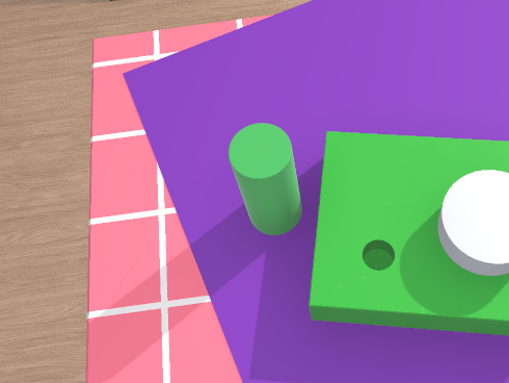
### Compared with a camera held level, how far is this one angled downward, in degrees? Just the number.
64

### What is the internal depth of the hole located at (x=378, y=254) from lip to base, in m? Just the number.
0.014

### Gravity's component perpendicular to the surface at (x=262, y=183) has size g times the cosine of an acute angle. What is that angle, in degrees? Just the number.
89

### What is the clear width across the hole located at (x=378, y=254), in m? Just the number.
0.018

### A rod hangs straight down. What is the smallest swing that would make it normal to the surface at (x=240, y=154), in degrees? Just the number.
0

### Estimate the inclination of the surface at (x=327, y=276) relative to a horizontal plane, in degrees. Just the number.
0

